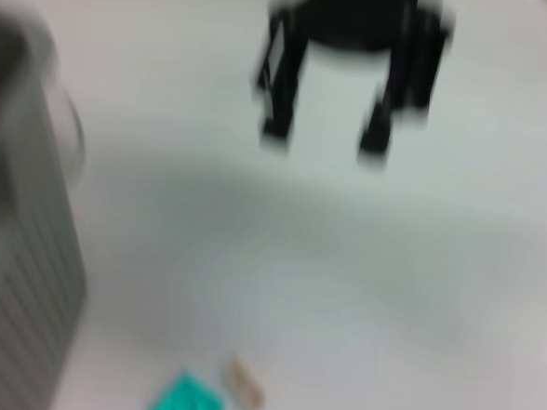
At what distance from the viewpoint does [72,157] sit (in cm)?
42.4

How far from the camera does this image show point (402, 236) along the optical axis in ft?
1.349

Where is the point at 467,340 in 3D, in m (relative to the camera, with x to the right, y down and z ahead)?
(0.123, 0.087, 0.365)

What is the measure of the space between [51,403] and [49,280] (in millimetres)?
84

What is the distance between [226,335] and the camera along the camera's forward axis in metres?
0.347

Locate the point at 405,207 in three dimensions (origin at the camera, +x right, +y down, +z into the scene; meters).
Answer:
(0.099, 0.002, 0.429)

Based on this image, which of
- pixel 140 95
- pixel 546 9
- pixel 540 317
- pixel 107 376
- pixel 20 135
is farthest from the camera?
pixel 546 9

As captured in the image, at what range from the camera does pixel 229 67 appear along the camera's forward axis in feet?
1.704

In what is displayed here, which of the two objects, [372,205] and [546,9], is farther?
[546,9]

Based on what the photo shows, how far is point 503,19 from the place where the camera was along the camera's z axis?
61.9cm

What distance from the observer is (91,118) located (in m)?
0.455

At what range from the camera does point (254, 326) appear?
0.353 meters

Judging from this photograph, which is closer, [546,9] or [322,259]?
[322,259]

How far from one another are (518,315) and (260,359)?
17.6 cm

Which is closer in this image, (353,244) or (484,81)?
(353,244)

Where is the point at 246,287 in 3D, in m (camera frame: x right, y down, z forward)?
(-0.017, 0.054, 0.370)

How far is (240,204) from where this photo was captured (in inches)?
16.29

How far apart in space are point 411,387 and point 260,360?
0.091 m

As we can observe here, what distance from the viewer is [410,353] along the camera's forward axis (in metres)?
0.354

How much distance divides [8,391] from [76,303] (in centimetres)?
8.9

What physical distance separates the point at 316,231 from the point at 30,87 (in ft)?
0.794

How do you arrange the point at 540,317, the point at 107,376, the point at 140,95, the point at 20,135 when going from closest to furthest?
the point at 20,135 < the point at 107,376 < the point at 540,317 < the point at 140,95

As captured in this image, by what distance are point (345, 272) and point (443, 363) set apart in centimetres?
8.3
